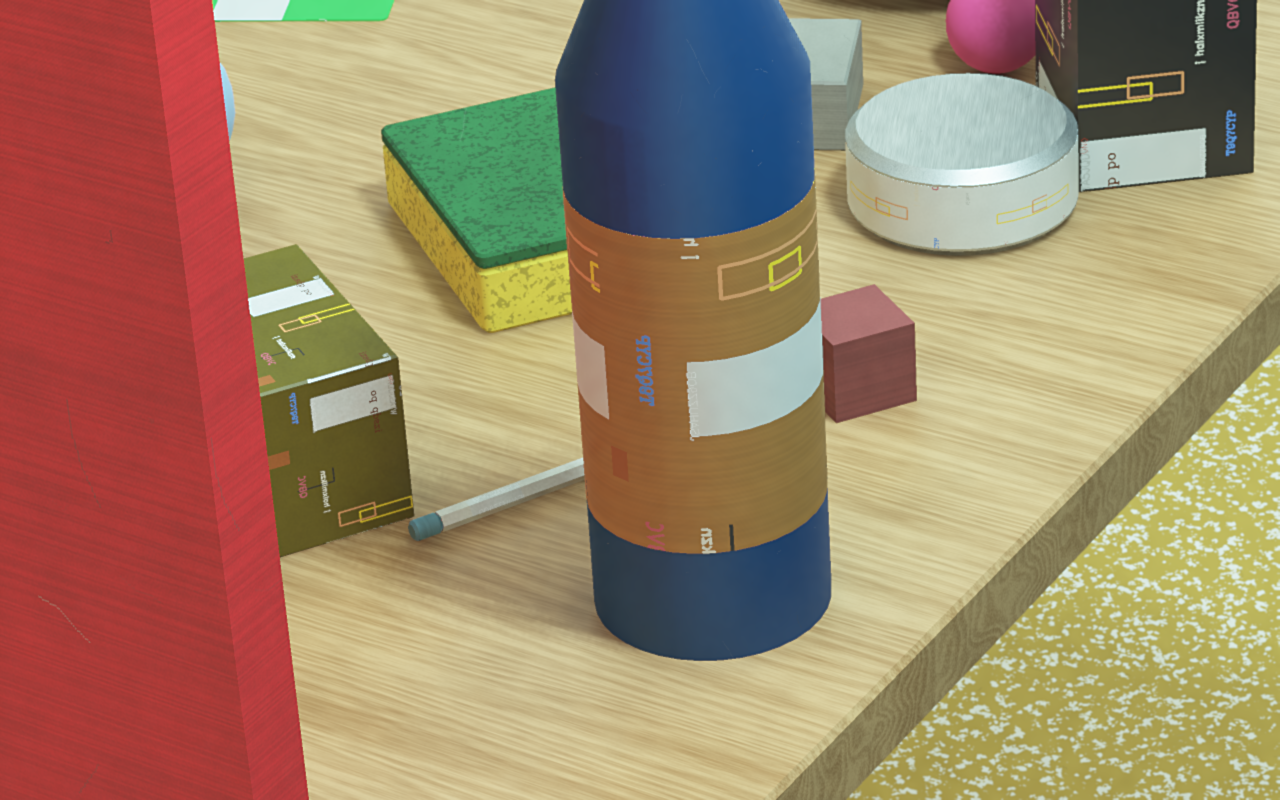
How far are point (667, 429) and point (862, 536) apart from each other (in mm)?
122

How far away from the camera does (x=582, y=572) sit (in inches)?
53.36

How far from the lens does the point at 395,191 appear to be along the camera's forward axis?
5.128 feet

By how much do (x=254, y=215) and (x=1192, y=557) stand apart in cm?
101.4

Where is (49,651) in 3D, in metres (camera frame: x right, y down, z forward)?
(-0.141, 0.060, 1.003)

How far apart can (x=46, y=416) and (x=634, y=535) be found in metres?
0.36

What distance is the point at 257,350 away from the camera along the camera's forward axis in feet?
4.48

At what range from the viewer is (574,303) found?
1274mm

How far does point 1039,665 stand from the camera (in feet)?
7.80

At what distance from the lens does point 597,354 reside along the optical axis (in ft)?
4.16

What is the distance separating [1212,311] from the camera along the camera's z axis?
147.6cm

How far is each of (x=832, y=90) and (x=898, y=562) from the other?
0.944 ft

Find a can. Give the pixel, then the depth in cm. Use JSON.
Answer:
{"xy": [962, 164], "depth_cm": 150.6}

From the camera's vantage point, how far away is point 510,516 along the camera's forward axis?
4.550 feet

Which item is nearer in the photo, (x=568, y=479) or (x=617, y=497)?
(x=617, y=497)

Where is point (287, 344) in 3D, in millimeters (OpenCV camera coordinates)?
(-115, -18, 1367)

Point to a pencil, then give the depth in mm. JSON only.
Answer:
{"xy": [496, 500], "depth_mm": 1385}

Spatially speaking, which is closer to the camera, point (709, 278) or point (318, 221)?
point (709, 278)

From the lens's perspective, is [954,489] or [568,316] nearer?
[954,489]
